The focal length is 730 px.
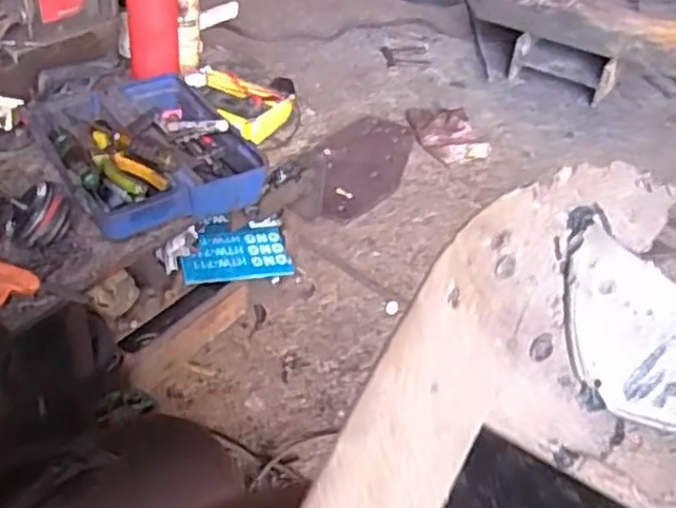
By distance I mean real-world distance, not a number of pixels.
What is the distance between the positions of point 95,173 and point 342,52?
1.31 meters

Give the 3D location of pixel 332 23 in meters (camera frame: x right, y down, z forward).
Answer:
(-0.023, -0.697, 2.195)

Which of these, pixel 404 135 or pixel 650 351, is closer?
pixel 650 351

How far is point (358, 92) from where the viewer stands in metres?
1.85

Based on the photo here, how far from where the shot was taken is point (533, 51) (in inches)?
79.43

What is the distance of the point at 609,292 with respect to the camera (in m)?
0.34

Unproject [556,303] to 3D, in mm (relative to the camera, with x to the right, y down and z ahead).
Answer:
(98, 22, 337)

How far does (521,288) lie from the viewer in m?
0.33

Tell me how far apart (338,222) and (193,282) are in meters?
0.40

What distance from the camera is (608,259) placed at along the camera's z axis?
0.33 meters

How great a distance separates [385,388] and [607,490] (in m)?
0.12

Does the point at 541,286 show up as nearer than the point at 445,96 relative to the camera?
Yes

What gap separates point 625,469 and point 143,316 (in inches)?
33.70

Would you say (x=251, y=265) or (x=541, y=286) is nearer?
(x=541, y=286)

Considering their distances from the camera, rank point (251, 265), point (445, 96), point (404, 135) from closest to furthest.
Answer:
point (251, 265), point (404, 135), point (445, 96)

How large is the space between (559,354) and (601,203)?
70 millimetres

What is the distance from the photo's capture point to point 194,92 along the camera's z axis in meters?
1.07

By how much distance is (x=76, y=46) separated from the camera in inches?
43.22

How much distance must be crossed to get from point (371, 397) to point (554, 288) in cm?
11.8

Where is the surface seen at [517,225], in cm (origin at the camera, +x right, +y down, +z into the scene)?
(7.5, -1.3, 31.6)

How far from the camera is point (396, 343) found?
276 mm

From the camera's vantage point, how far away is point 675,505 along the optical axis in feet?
1.03

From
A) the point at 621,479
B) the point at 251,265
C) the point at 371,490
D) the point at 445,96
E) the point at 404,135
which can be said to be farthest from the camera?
the point at 445,96
